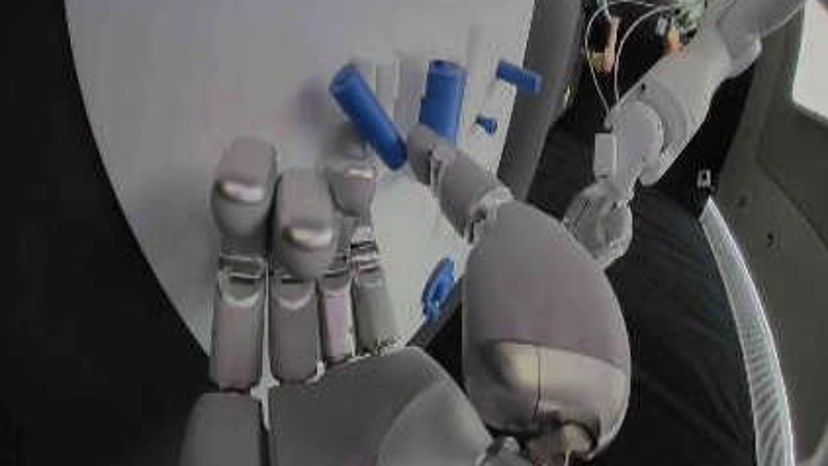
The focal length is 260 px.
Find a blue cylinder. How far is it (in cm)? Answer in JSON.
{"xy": [441, 106], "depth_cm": 14.3}
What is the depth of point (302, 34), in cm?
9.5
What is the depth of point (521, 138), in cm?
43.6
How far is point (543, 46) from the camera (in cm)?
35.4
